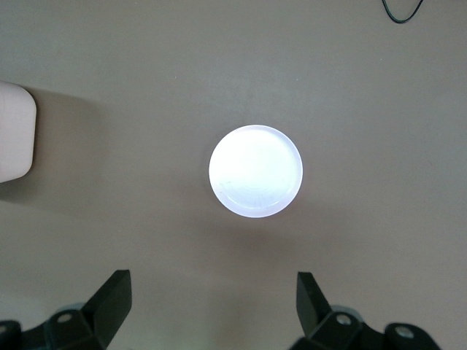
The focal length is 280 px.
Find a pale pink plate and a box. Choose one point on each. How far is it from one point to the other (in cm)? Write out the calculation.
Pale pink plate: pixel (255, 171), depth ≈ 57.6 cm
Box: pixel (14, 131), depth ≈ 53.6 cm
Gap across the image ≈ 47.1 cm
Depth gap = 57.6 - 53.6 = 4.0 cm
Total distance = sqrt(gap across the image^2 + depth gap^2) = sqrt(47.1^2 + 4.0^2) = 47.3 cm
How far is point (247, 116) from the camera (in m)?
0.565
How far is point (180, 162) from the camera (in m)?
0.591
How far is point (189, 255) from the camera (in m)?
0.617
